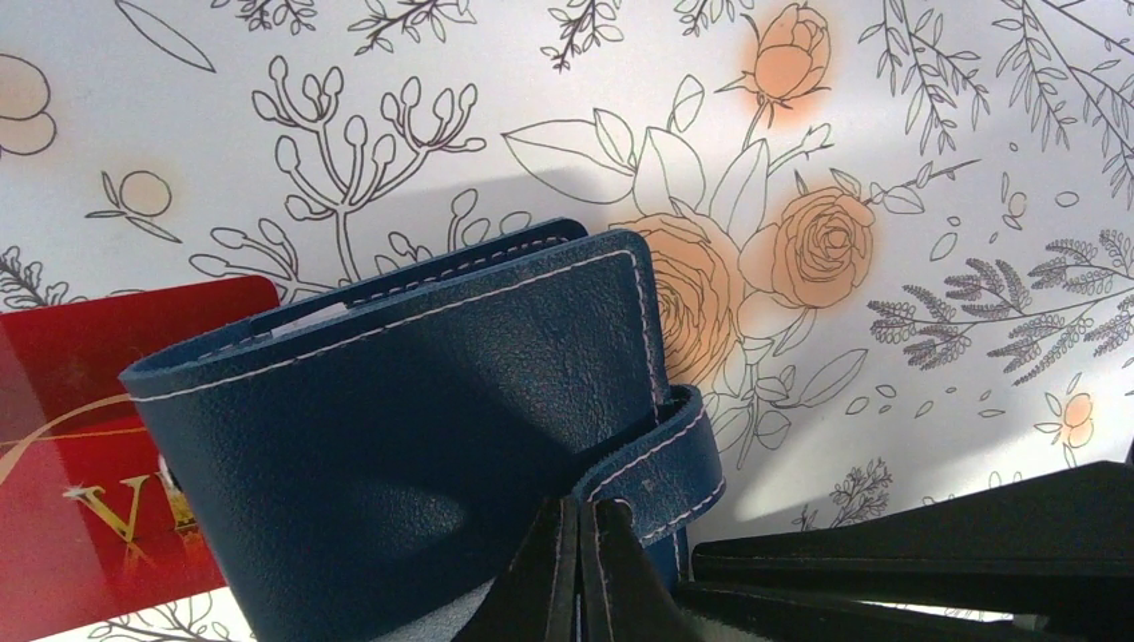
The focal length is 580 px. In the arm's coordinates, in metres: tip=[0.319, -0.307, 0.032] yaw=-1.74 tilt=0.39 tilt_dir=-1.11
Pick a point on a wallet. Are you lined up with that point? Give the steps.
Wallet: pixel (376, 421)
Where the gripper would land: (544, 468)
Gap right in the picture ≈ -0.030 m
Gap up in the picture ≈ 0.021 m
Picture right, in the arm's axes = (cos(yaw), sin(yaw)) = (cos(-1.74), sin(-1.74)) = (-0.168, -0.986)
Picture up, in the arm's axes = (-sin(yaw), cos(yaw)) = (0.986, -0.168)
Move = gap right × picture right + gap up × picture up = -0.030 × (-0.168, -0.986) + 0.021 × (0.986, -0.168) = (0.026, 0.026) m
Goal = tip + move = (0.319, -0.307) + (0.026, 0.026) = (0.345, -0.281) m
Distance to move = √(0.026² + 0.026²) = 0.037 m
Lined up (within 0.02 m)? 0.037 ≥ 0.02, so no
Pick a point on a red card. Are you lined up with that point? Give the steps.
Red card: pixel (104, 551)
Where the gripper would land: (544, 468)
Gap right in the picture ≈ -0.076 m
Gap up in the picture ≈ -0.003 m
Picture right, in the arm's axes = (cos(yaw), sin(yaw)) = (cos(-1.74), sin(-1.74)) = (-0.168, -0.986)
Picture up, in the arm's axes = (-sin(yaw), cos(yaw)) = (0.986, -0.168)
Move = gap right × picture right + gap up × picture up = -0.076 × (-0.168, -0.986) + (-0.003) × (0.986, -0.168) = (0.010, 0.075) m
Goal = tip + move = (0.319, -0.307) + (0.010, 0.075) = (0.329, -0.232) m
Distance to move = √(0.010² + 0.075²) = 0.076 m
Lined up (within 0.02 m)? 0.076 ≥ 0.02, so no
